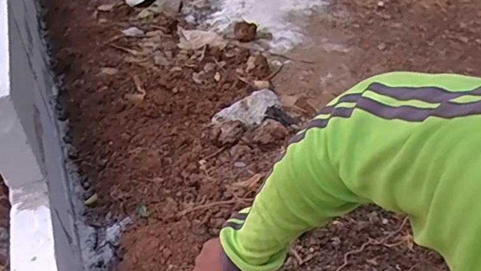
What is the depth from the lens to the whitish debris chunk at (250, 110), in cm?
142.2
